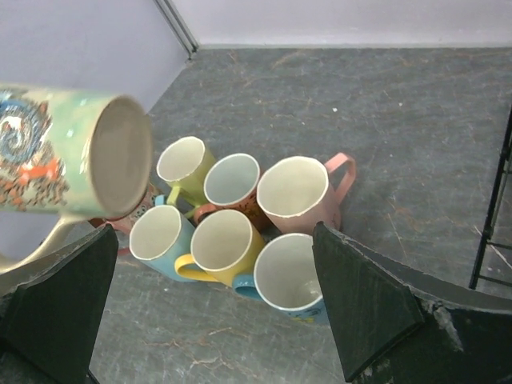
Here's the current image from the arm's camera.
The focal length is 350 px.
(1) Wiping the photo from its left edge toward its right edge, which gets reached sooner, the pink mug @ (298, 198) or the yellow handle @ (185, 260)?
A: the pink mug B: the yellow handle
Solution: B
(2) If the pink mug @ (298, 198) and the yellow handle @ (185, 260) exchange spots in this image, where does the pink mug @ (298, 198) sit relative to the yellow handle @ (185, 260), left or right?
A: right B: left
Solution: B
